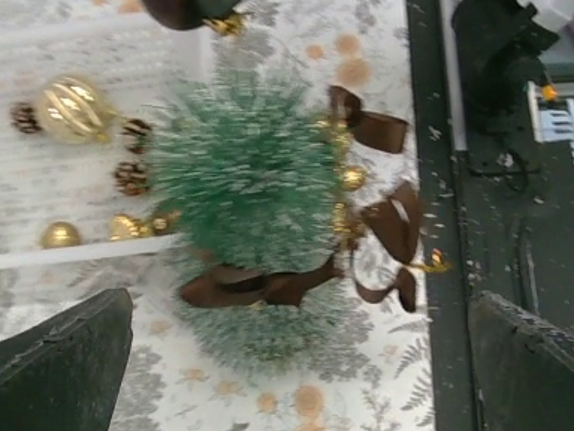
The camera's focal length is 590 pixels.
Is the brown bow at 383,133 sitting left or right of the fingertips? right
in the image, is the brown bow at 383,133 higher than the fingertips Yes.
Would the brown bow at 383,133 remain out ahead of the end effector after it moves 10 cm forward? Yes.
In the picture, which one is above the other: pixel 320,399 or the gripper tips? The gripper tips.
